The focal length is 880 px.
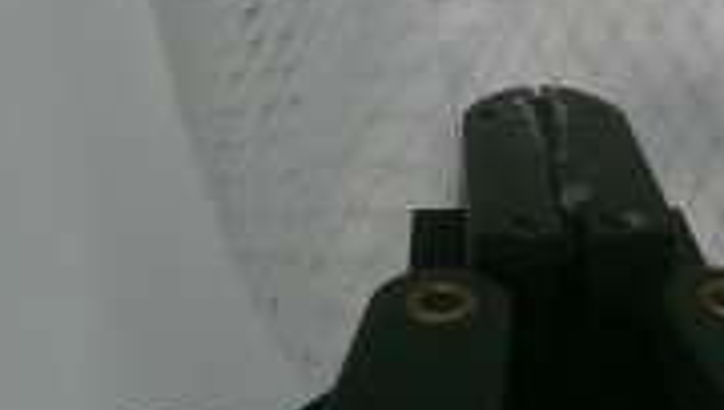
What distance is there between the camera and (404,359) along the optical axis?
6.7cm

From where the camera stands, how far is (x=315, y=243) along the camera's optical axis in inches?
5.53

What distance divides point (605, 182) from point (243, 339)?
0.102 metres

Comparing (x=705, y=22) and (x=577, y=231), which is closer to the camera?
(x=577, y=231)

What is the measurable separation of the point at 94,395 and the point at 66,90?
76mm

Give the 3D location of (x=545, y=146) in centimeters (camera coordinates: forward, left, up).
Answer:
(9.4, -2.0, 0.6)

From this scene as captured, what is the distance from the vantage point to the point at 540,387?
0.081 metres

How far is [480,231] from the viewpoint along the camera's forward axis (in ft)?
0.263

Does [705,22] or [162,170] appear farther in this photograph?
[162,170]

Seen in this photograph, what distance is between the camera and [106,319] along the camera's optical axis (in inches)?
7.39

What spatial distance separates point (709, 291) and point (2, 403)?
16.0cm

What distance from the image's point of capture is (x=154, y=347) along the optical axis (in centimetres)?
18.0

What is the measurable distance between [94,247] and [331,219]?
0.076 m

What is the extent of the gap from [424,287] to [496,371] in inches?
0.52

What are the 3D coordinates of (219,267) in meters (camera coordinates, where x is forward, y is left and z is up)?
(0.180, 0.027, -0.012)

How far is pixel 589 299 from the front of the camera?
3.07 inches

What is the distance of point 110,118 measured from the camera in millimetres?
209

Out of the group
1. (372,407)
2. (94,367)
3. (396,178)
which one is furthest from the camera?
(94,367)

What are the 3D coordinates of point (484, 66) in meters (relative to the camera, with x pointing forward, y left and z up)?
(0.165, -0.024, 0.027)

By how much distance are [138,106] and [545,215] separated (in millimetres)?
144

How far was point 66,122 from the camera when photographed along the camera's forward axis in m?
0.214

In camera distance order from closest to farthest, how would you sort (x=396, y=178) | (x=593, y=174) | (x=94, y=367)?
(x=593, y=174)
(x=396, y=178)
(x=94, y=367)

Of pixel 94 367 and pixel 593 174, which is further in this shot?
pixel 94 367
